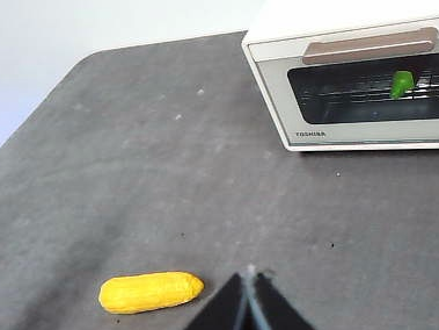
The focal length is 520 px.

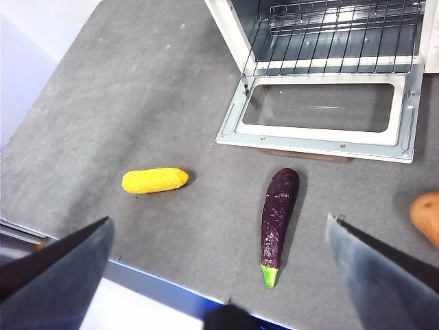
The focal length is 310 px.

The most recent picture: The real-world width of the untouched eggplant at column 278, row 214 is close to 0.04 m.
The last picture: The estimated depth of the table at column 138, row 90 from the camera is 0.74 m.
